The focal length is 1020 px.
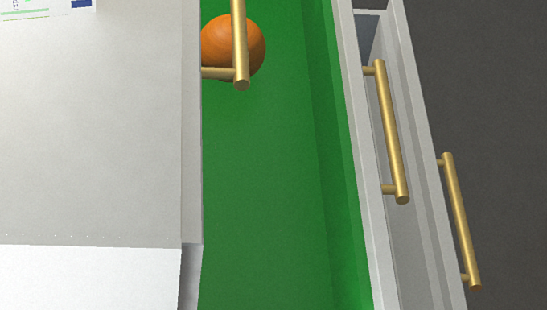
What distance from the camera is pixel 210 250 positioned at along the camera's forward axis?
0.785 m

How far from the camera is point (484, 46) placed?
2922 millimetres

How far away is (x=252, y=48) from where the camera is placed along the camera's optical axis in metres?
0.873

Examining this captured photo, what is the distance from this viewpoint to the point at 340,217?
750mm

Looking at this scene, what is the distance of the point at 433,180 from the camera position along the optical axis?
873 mm

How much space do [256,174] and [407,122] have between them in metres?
0.177

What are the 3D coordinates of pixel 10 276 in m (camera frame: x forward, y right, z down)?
(0.514, -0.133, 0.061)

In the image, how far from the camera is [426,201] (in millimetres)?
872

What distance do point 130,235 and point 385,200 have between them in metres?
0.513

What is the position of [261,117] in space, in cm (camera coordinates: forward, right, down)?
(88.4, -1.1, -3.3)

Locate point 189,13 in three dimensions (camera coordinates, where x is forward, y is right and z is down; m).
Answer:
(0.635, -0.052, -0.088)

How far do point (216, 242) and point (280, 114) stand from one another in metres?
0.151

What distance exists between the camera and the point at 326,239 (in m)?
0.803

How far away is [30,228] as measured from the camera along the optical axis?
50.3 cm

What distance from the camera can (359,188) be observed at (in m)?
0.727
